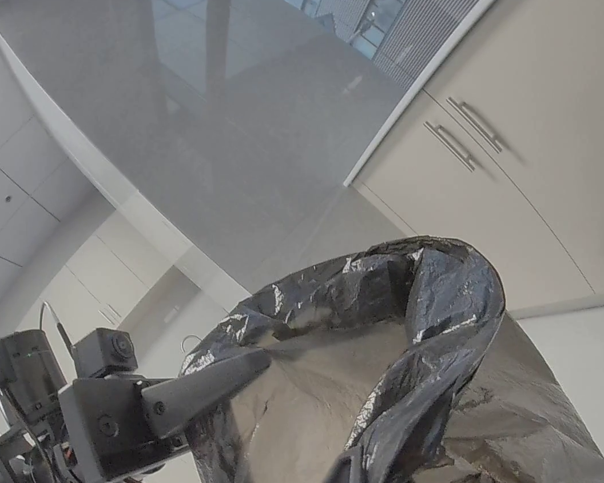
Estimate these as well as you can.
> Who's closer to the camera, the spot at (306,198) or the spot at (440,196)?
The spot at (440,196).
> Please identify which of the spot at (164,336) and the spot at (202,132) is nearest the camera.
The spot at (202,132).
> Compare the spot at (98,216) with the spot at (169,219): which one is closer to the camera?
The spot at (169,219).
